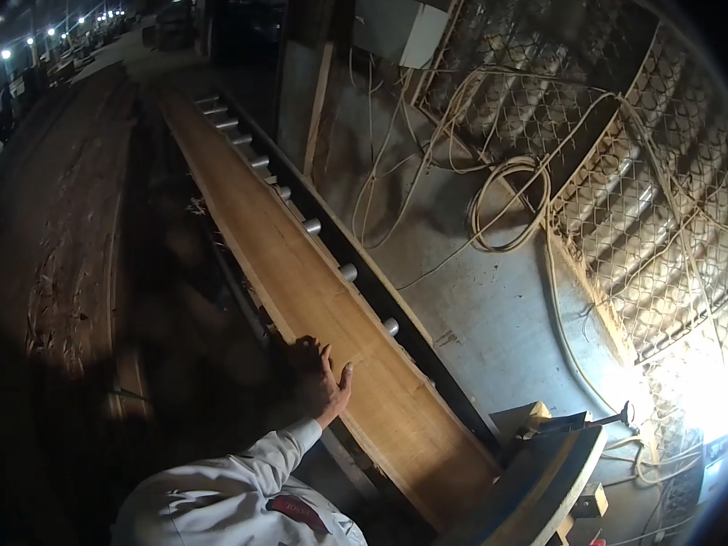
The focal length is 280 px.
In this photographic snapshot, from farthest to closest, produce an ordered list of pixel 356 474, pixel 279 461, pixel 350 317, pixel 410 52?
pixel 410 52 > pixel 350 317 > pixel 356 474 > pixel 279 461

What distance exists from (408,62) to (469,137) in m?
0.384

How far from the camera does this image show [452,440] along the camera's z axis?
591 mm

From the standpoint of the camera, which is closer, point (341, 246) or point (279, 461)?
point (279, 461)

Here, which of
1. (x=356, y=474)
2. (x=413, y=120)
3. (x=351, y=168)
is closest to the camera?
(x=356, y=474)

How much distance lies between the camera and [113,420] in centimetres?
55.6

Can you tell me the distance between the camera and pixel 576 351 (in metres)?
0.800

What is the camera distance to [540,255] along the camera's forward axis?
86.3 cm

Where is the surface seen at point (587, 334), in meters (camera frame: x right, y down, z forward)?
(0.798, 0.208, 0.733)

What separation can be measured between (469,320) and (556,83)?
1.089 m

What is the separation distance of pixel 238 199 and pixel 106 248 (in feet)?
2.371

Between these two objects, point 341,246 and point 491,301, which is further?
point 491,301

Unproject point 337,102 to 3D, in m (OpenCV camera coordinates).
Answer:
(-0.137, -1.002, 1.420)

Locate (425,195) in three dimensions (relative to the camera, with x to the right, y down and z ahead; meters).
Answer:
(0.286, -0.356, 1.230)

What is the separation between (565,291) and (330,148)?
153.1cm

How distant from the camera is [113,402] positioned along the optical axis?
597 millimetres

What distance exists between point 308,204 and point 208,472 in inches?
32.66

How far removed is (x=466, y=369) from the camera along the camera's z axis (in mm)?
1363

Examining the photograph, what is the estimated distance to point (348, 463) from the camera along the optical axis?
0.531m

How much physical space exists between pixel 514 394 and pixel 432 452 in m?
0.805

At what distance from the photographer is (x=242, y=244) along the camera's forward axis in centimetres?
73.3

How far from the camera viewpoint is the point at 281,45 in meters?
1.584

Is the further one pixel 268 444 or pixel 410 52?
pixel 410 52
